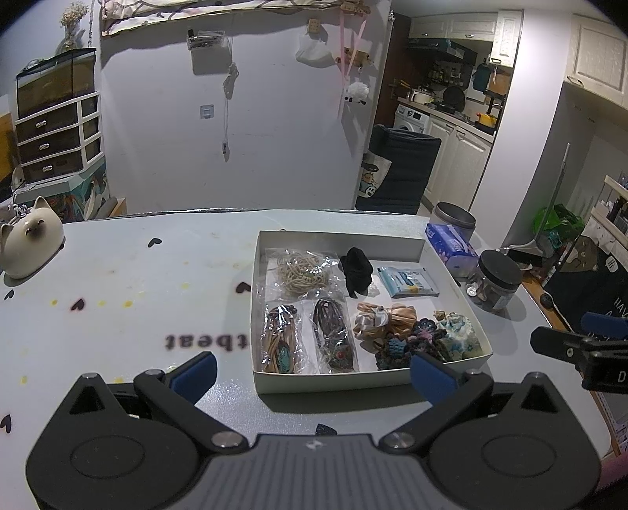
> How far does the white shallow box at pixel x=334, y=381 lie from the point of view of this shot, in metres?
0.308 m
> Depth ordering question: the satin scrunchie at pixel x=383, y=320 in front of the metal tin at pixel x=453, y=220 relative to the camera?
yes
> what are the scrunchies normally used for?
tying back hair
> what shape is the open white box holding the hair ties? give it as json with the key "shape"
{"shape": "rectangular"}
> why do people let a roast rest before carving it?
resting lets the juices settle back into the meat so it stays moist when cut.
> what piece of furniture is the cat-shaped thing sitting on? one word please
table
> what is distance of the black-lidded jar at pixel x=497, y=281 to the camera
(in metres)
0.434 m
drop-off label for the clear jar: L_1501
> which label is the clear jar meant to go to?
the clear jar should go to L_1501.
